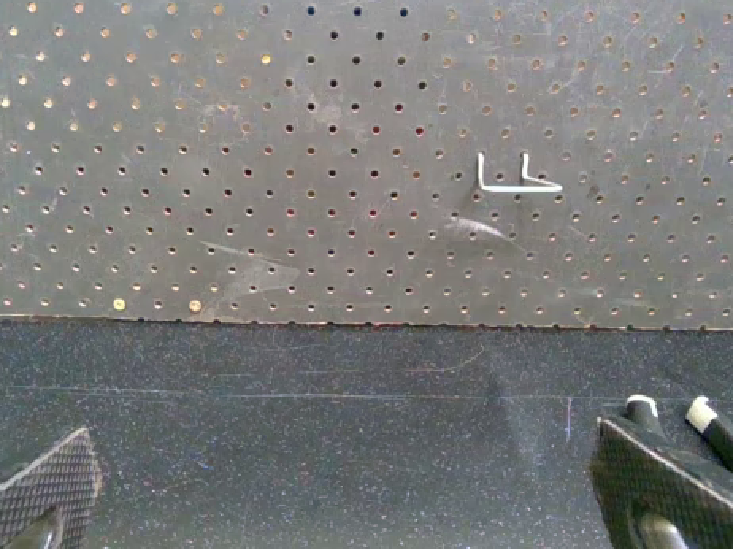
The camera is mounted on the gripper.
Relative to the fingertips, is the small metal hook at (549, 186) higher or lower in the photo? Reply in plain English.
In the photo, the small metal hook at (549, 186) appears higher than the fingertips.
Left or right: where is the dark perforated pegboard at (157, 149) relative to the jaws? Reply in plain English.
Confirmed: left.
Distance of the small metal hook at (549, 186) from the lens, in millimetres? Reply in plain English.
Approximately 300 millimetres.
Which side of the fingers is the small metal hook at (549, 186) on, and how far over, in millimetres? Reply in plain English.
113 millimetres right to line up with the small metal hook at (549, 186).
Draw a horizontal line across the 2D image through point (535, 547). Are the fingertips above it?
Yes.
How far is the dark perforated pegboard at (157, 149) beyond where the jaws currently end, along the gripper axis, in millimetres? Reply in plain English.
232 millimetres or so.
